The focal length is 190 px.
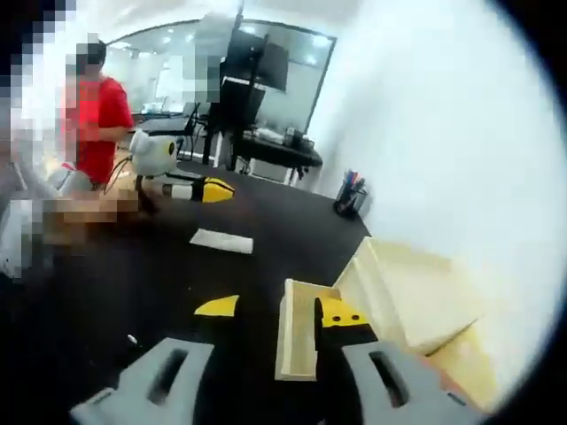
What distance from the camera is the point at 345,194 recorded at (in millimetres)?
585

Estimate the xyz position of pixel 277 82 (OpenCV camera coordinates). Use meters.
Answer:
(-0.024, -0.856, 1.034)

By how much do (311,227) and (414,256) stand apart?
294 mm

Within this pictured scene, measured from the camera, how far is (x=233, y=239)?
353mm

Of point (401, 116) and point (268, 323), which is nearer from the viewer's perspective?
point (268, 323)

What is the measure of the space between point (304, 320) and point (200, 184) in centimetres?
25.5

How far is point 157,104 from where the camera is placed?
72.72 inches

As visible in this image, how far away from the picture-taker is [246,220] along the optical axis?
0.42 metres

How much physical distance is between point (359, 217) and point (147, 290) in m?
0.63

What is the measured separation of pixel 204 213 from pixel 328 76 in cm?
218.0

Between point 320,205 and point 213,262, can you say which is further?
point 320,205

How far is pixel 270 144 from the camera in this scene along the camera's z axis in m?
1.24

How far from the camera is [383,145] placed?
1.780 ft

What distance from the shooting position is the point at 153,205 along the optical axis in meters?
0.36

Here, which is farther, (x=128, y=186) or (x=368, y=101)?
(x=368, y=101)

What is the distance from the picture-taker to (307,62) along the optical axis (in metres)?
1.86

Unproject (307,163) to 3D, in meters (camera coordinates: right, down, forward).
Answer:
(0.188, -0.344, 1.294)
